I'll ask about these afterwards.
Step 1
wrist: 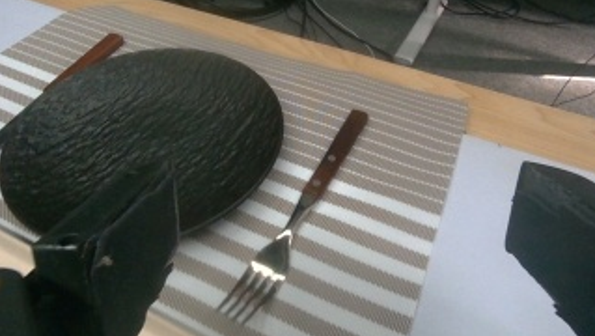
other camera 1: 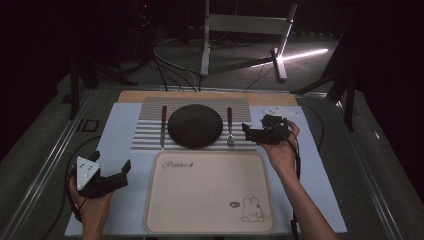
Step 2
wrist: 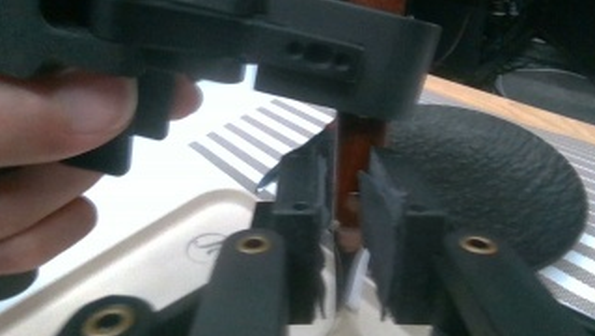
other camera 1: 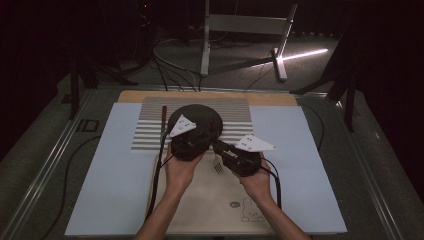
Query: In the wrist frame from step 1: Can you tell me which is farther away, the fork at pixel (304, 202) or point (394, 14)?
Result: Point (394, 14).
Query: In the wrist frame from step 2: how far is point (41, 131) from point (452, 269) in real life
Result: About 0.09 metres.
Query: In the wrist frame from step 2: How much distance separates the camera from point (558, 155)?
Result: About 0.32 metres.
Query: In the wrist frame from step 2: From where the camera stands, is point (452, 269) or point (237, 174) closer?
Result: Point (452, 269).
